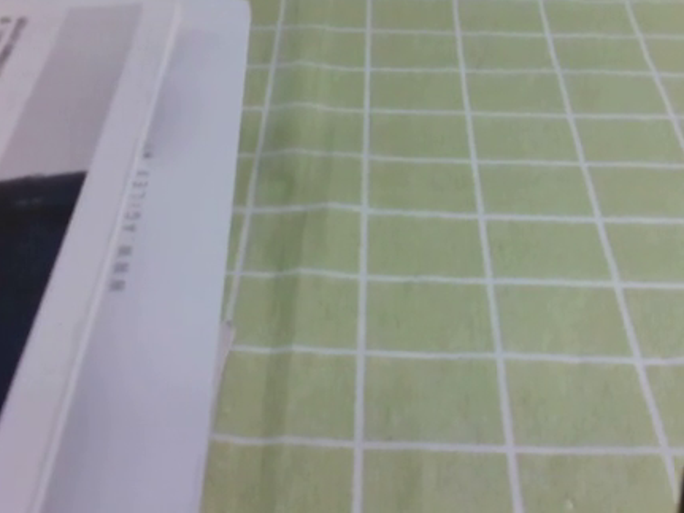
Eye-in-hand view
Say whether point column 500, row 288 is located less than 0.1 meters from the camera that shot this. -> no
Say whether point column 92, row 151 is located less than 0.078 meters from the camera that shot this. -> no
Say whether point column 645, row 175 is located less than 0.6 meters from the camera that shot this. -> yes
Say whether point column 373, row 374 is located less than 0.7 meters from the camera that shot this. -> yes
